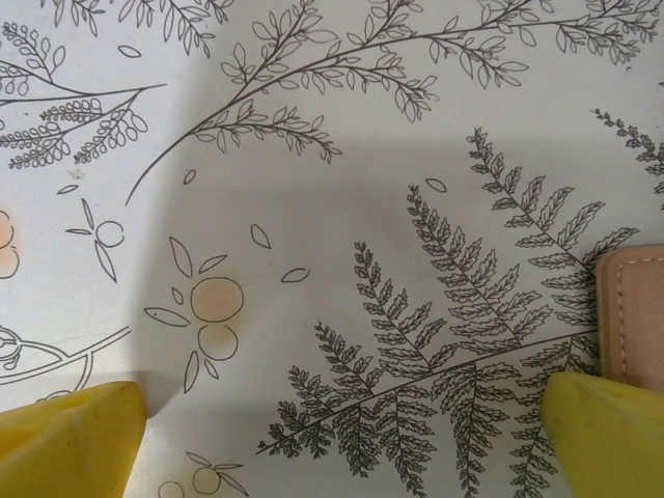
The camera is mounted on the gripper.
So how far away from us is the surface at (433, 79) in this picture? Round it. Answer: It's about 4 inches away.
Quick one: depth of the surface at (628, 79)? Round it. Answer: The surface at (628, 79) sits about 4 inches away.
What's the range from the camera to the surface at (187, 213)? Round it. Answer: The surface at (187, 213) sits about 4 inches away.
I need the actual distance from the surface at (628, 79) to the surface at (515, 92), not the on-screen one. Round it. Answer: 1 inch
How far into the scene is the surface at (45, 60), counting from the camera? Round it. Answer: 4 inches.
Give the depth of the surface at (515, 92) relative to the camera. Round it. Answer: Maybe 4 inches.
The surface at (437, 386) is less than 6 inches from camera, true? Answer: Yes
